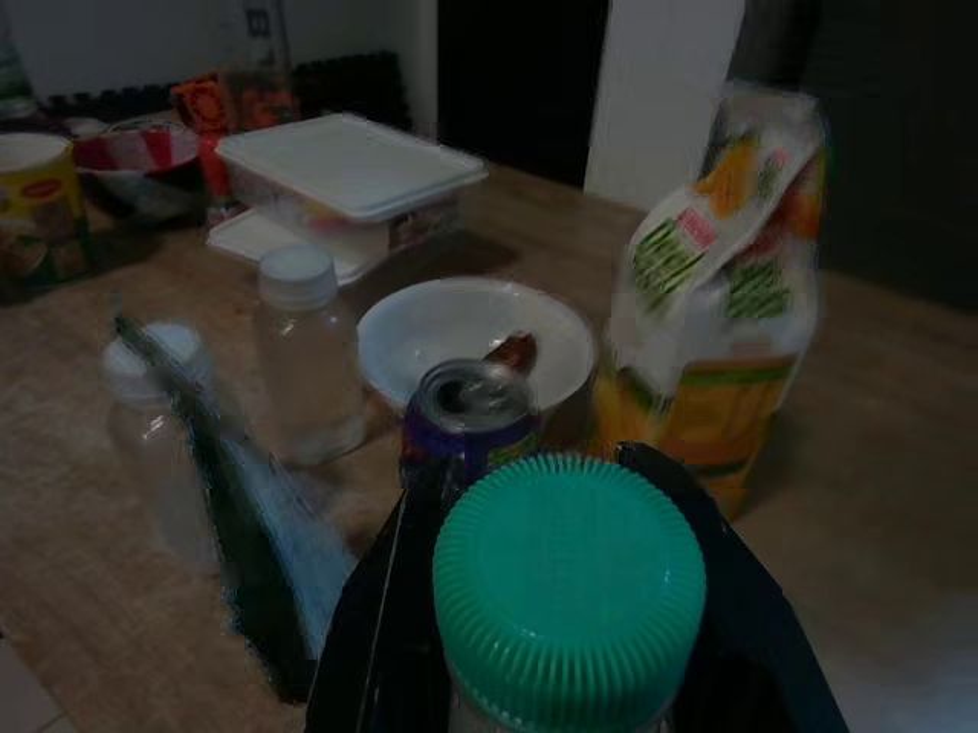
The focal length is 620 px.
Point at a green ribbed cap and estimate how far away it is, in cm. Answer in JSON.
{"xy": [572, 579], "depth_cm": 6.2}
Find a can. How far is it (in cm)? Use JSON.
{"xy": [469, 413], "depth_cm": 26.6}
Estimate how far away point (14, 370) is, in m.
0.436
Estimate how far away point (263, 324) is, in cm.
31.9
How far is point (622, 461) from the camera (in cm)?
8.4
